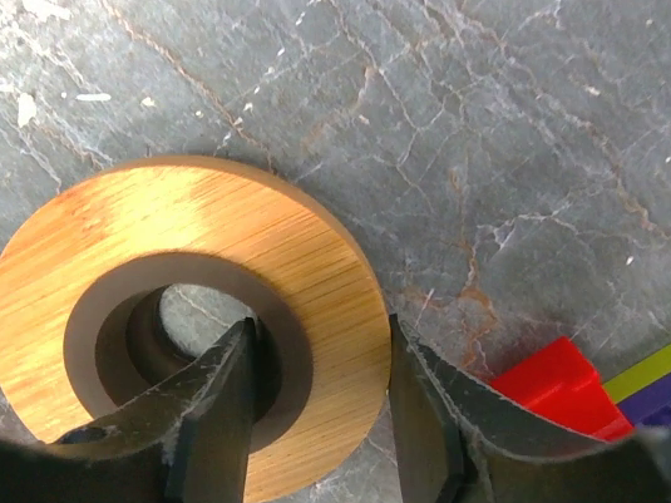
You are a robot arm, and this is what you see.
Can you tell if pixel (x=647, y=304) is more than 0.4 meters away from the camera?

no

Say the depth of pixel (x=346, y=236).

By my estimate, pixel (x=346, y=236) is 0.129 meters from the camera.

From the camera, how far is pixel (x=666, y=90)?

Pixel (x=666, y=90) appears at a camera distance of 0.139 meters.

